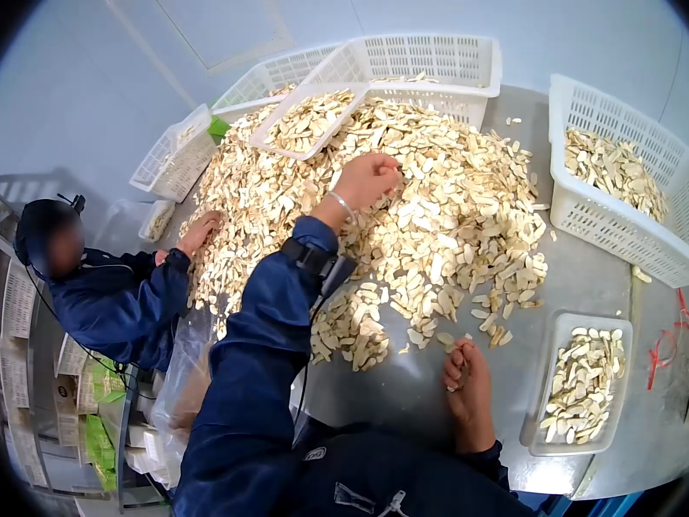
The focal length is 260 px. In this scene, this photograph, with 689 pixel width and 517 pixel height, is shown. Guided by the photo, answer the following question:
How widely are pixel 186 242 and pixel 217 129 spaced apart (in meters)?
0.688

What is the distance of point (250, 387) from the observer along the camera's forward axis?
24.0cm

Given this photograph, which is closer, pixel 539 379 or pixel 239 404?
pixel 239 404

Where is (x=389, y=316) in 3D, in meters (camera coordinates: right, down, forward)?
(0.086, 0.112, 0.496)

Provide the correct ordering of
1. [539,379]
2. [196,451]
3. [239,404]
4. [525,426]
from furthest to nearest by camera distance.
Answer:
[539,379] → [525,426] → [239,404] → [196,451]

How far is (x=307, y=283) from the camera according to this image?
355 mm

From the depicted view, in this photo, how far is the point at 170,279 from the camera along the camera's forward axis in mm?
651

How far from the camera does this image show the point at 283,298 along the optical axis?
33.5 cm

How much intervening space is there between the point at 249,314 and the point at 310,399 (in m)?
0.284

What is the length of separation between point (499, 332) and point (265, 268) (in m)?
0.409

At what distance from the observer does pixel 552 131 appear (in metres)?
0.319

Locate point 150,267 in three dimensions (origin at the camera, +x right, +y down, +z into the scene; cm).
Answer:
(-77.4, 3.9, 84.1)

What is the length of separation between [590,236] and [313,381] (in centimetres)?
66.0

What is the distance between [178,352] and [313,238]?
72.8 cm

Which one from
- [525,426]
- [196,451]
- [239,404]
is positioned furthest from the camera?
[525,426]

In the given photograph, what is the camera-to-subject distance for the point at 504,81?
2.060 ft

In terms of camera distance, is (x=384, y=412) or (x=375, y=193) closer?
(x=375, y=193)

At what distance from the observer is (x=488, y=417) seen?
30.1 centimetres

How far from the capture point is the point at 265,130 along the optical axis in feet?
1.891

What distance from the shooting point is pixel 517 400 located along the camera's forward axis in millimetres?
350

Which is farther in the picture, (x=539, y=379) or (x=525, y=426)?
(x=539, y=379)

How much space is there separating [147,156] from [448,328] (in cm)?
177.4

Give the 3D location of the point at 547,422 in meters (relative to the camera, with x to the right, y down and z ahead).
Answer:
(0.351, 0.291, 0.288)
